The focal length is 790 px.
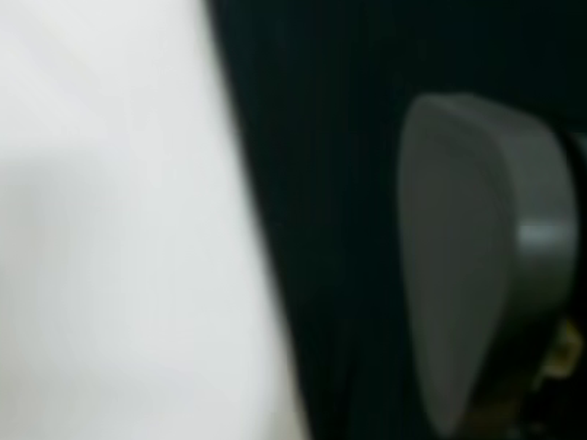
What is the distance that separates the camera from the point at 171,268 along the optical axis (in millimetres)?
252

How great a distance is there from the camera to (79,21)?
0.251 meters

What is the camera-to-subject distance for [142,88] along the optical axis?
0.247 meters

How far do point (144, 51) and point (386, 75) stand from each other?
7.7 cm

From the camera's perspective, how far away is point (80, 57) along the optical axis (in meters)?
0.253

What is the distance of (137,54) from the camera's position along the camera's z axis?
0.805ft

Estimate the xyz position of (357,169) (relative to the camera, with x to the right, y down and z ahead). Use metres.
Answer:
(0.017, -0.014, 0.224)

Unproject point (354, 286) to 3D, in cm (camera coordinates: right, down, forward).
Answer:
(1.6, 1.9, 22.8)

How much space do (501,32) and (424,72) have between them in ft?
0.070

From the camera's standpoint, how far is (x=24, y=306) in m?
0.276

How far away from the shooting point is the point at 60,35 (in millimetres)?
255

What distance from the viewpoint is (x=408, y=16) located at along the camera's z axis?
0.704 ft

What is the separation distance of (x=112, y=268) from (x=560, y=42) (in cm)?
15.0

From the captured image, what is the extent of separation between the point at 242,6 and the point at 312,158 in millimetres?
49

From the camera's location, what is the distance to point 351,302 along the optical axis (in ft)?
0.749

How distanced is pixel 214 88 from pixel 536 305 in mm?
173

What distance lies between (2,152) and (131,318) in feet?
0.248

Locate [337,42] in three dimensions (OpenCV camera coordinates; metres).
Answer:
(0.011, -0.049, 0.222)
